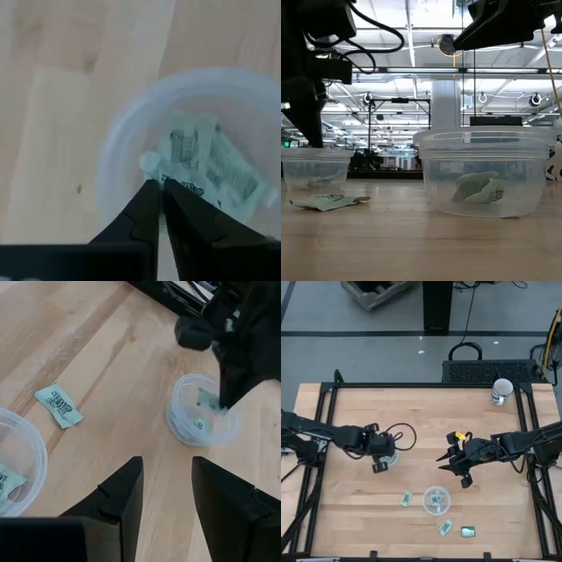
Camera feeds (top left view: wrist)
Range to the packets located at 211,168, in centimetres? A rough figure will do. 15
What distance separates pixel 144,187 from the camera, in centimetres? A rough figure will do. 10
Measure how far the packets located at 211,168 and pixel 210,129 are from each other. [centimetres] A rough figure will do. 2
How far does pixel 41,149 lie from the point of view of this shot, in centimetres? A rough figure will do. 18
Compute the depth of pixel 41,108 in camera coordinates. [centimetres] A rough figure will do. 18
